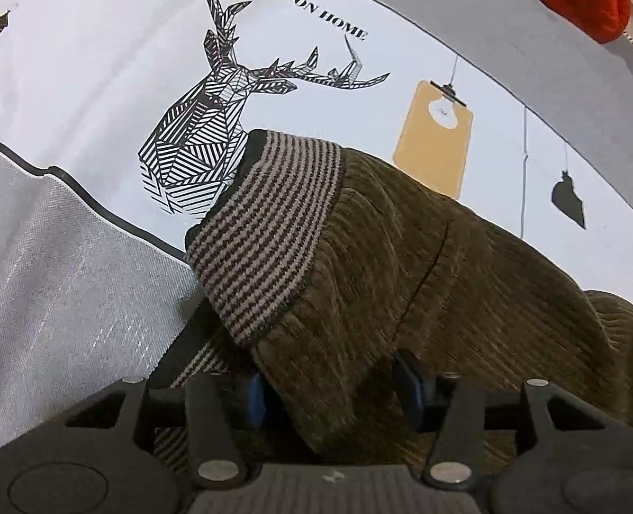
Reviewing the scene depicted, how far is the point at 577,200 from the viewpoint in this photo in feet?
1.115

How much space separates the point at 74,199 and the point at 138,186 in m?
0.037

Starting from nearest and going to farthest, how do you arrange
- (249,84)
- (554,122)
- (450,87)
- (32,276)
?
(32,276)
(249,84)
(450,87)
(554,122)

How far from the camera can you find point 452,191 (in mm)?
274

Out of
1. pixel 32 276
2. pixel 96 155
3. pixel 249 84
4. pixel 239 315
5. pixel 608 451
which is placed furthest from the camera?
pixel 249 84

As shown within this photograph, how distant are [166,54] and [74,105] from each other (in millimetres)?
71

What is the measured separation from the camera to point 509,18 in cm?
43.4

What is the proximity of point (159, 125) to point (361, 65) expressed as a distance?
16.6 centimetres

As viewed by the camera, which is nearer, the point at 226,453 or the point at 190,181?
the point at 226,453

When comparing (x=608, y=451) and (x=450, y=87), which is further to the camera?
(x=450, y=87)

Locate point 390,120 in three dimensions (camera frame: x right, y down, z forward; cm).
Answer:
(5.4, -10.1, 27.6)

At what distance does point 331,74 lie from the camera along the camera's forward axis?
271 millimetres

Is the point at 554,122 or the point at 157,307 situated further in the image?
the point at 554,122

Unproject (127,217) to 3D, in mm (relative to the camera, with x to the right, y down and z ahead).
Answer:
(-99, -21, 190)

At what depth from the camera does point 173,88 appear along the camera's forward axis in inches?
8.71

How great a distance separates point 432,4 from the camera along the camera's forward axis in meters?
0.367

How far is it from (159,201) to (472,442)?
187 millimetres

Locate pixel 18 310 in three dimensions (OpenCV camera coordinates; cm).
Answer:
(-14.9, 2.6, 15.3)

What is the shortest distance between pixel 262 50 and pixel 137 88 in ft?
0.316

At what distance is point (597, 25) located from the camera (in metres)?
0.520

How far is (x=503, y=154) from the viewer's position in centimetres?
31.4

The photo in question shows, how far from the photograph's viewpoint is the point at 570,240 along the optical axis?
0.312 m

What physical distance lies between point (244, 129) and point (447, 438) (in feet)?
0.687
